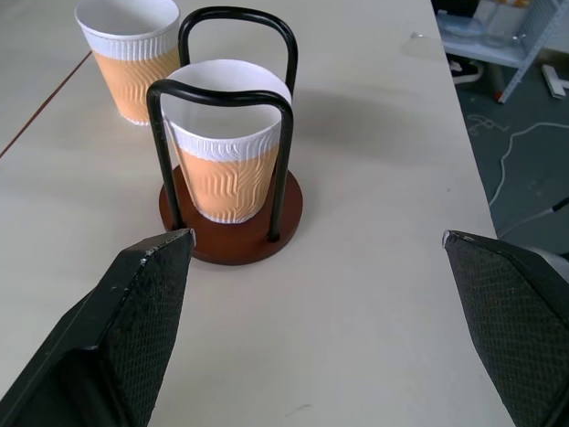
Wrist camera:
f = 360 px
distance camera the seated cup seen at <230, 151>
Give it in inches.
7.4in.
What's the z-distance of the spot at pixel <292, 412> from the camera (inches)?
7.6in.
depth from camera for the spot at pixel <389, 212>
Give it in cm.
28.6cm.
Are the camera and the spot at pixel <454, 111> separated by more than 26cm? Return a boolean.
True
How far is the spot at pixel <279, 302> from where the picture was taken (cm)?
23.1cm.
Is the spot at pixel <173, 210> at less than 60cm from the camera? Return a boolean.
True
